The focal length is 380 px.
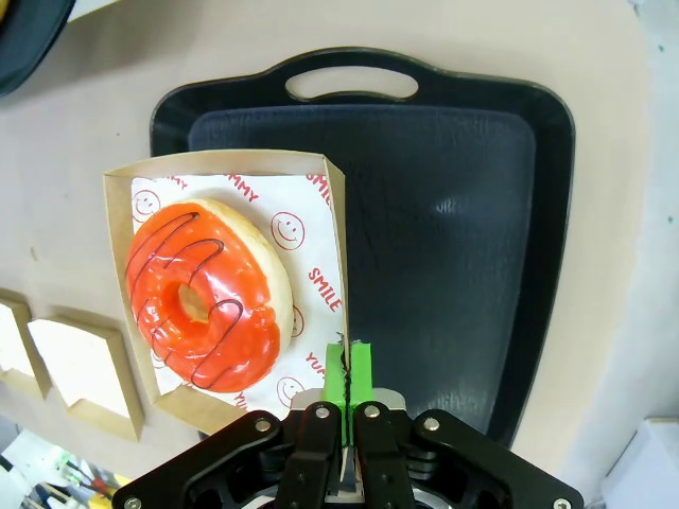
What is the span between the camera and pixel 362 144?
0.819ft

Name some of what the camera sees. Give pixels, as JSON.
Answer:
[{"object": "red donut", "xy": [207, 292]}, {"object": "box", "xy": [331, 227]}]

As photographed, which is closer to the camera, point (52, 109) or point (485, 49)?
point (485, 49)

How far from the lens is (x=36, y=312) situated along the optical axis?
1.213ft

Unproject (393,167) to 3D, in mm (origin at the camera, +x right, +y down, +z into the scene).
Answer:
(35, -65, 251)

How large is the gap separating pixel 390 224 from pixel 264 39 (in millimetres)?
161

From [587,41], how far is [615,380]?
1.46 m

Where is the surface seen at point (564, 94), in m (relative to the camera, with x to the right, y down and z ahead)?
(0.155, -0.117, 0.217)

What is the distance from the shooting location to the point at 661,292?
40.51 inches

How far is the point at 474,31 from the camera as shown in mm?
214

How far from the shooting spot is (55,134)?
28.8 centimetres

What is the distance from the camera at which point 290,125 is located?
0.25 m

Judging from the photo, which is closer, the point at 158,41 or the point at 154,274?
the point at 154,274

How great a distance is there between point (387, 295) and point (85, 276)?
299 mm

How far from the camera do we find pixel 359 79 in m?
0.23

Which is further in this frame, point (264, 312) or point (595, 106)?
point (595, 106)

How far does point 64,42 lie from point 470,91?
367mm

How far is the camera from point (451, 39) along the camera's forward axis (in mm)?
219
